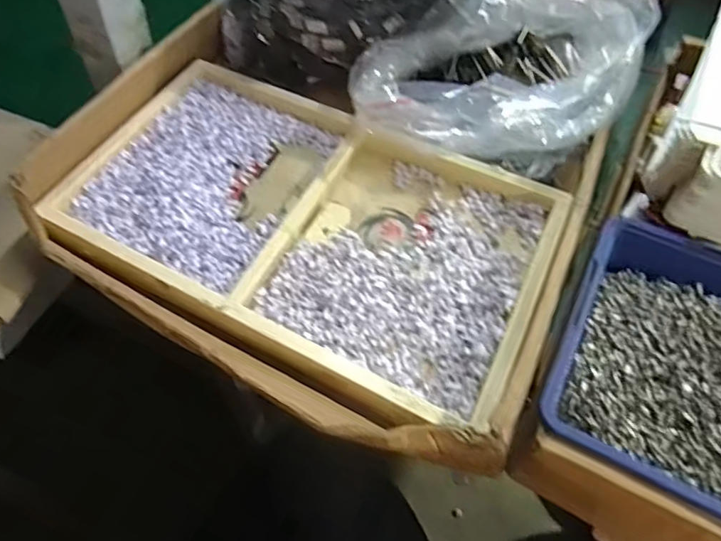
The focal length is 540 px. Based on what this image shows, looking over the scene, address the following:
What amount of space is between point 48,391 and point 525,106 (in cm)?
53.4

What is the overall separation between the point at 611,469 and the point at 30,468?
559 millimetres

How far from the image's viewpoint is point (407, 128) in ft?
1.279

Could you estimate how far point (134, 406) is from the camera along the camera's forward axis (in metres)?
0.643

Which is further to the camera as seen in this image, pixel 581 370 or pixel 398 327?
pixel 398 327

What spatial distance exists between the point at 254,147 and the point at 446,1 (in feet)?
0.624

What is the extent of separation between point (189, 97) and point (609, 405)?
1.216 feet

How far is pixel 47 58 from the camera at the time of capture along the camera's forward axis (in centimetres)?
73.6

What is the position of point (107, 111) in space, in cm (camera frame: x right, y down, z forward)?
(-18.9, -11.8, 38.2)

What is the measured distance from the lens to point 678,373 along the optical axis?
0.310 meters

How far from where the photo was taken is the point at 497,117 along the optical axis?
0.373 meters

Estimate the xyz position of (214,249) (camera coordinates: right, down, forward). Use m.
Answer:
(-0.100, -0.014, 0.359)

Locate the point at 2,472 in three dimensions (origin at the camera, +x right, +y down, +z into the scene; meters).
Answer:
(-0.367, 0.207, 0.534)

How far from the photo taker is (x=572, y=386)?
0.968ft

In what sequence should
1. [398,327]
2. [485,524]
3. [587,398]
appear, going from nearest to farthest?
[587,398]
[398,327]
[485,524]

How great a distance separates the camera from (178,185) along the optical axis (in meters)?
0.374

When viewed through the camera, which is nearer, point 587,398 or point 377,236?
point 587,398

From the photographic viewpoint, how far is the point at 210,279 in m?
0.349

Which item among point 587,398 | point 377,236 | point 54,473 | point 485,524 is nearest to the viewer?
point 587,398

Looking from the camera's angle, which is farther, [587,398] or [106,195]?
[106,195]

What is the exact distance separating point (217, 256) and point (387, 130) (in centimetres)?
15.6

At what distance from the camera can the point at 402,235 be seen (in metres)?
0.387

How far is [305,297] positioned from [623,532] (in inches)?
8.21
